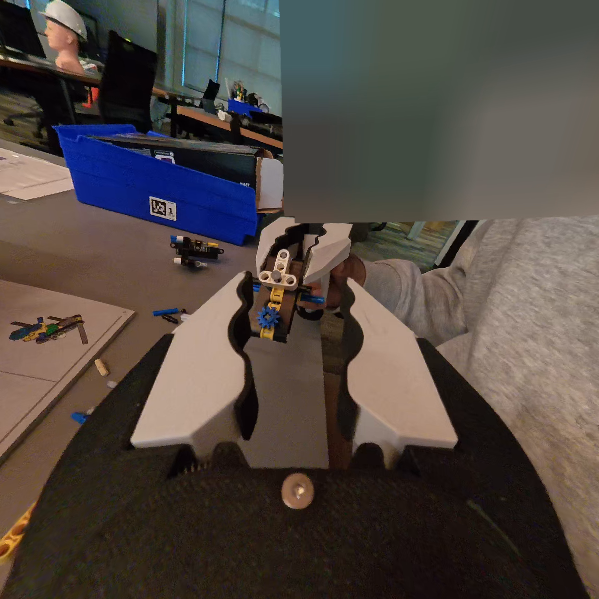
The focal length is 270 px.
1. Estimate how far from the lens pixel 115,110 is.
a: 2.0 meters
b: 1.0 meters
a
2. Any idea how far pixel 86,246 is from pixel 450,374?
a: 0.4 meters
b: 0.2 meters
a
3. Camera distance of pixel 204,116?
a: 0.4 meters
b: 0.7 meters
c: 1.5 meters
c
4. Please compute the straight-line distance between pixel 115,110 and pixel 18,140.
a: 1.4 meters
b: 3.1 meters
c: 6.8 meters
d: 0.6 meters
a
5. Measure how far pixel 261,333 and pixel 25,27 are from each other.
a: 4.4 meters
b: 19.6 meters
c: 9.3 meters
d: 2.1 meters
a
